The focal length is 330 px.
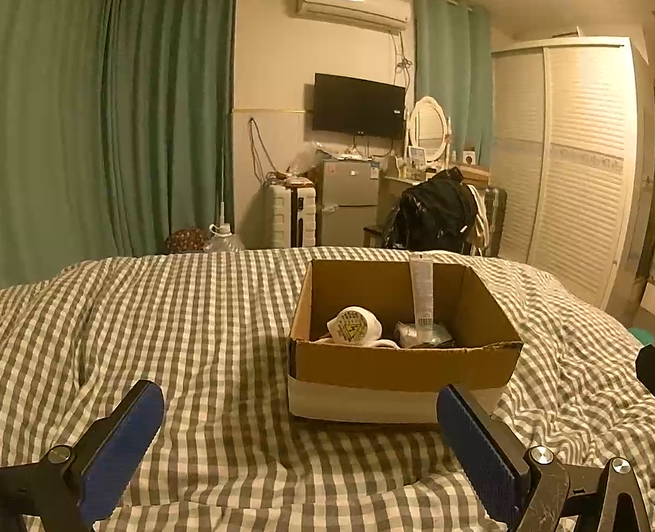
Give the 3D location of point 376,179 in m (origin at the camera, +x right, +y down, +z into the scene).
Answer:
(0.345, -0.603, 2.257)

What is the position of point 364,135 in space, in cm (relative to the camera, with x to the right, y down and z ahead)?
(29.2, -100.5, 242.7)

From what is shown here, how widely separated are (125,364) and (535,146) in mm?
3028

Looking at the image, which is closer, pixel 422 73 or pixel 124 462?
pixel 124 462

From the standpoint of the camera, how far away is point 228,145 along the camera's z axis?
221.8cm

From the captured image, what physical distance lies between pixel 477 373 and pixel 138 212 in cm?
246.5

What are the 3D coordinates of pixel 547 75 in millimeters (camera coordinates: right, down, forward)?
(1835, -1584, 1961)

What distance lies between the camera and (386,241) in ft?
5.06

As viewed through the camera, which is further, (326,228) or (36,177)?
(326,228)

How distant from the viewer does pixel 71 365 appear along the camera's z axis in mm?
307

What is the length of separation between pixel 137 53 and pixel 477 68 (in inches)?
112.51

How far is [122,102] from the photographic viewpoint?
1836 millimetres

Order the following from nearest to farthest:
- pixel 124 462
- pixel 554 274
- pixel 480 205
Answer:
pixel 124 462
pixel 480 205
pixel 554 274

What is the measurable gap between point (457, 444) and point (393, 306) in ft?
1.22

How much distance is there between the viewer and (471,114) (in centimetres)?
263.9

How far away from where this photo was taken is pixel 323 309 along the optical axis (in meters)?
0.46

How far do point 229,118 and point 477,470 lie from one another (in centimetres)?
246.9

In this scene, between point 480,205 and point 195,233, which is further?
point 195,233

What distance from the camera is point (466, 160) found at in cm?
272.5

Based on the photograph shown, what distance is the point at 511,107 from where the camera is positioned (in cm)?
246.7

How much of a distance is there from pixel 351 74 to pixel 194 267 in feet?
7.52

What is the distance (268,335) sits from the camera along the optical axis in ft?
1.47

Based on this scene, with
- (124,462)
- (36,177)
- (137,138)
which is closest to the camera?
(124,462)
